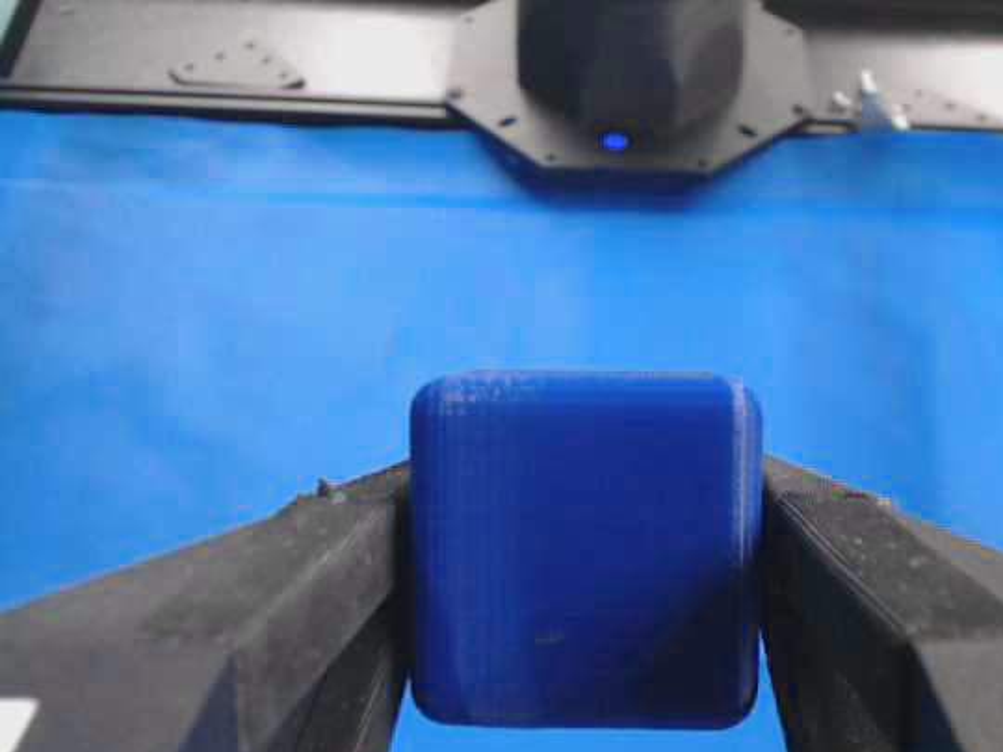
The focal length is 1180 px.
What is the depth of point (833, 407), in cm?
52.9
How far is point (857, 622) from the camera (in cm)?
11.2
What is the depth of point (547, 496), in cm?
14.0
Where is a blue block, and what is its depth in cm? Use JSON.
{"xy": [586, 548], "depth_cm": 14.0}
